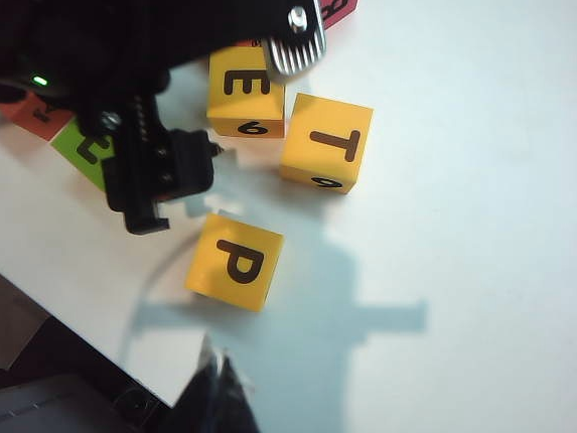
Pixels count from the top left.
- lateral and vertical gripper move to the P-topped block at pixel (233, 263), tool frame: 1 centimetre left; 11 centimetres down
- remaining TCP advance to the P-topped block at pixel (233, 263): 16 centimetres
